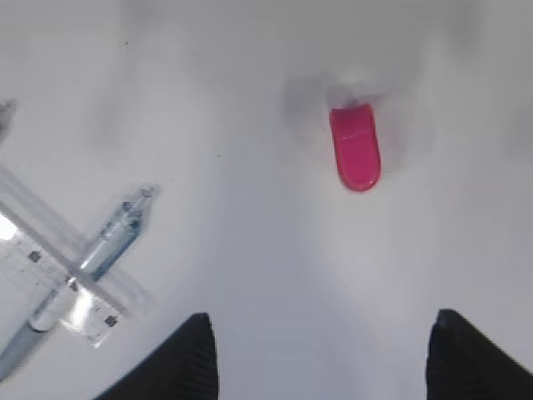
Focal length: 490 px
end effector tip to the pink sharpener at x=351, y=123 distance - 0.116 m.
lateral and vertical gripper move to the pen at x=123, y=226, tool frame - Left 0.095 m; down 0.031 m.
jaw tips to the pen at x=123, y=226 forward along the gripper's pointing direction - 0.126 m.
